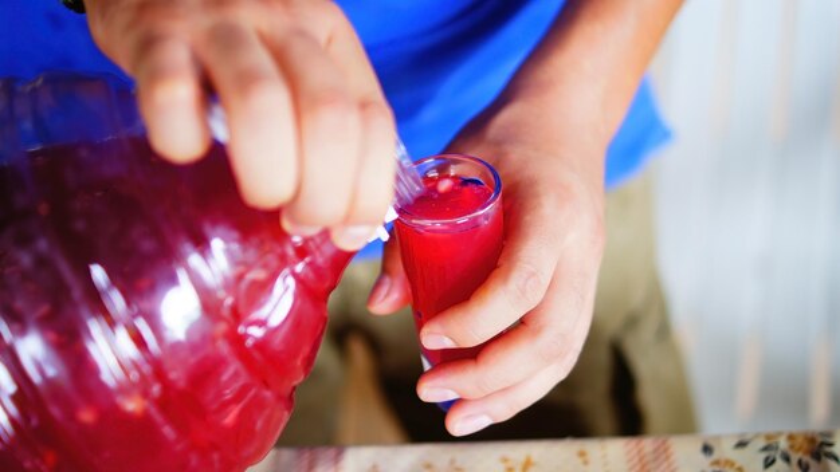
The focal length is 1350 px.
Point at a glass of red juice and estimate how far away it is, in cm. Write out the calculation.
Location: (448, 240)
Opposite edges: (440, 404), (462, 154)
Size in the image = √((462 − 440)² + (404 − 154)²) = 251 px
Actual size ≈ 11.0 cm
Depth = focal length × actual size ÷ size in the image = 1350 × 11.0 ÷ 251 = 59.2 cm
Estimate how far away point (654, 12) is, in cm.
72.4
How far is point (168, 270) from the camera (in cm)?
51.4
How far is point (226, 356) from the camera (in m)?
0.53
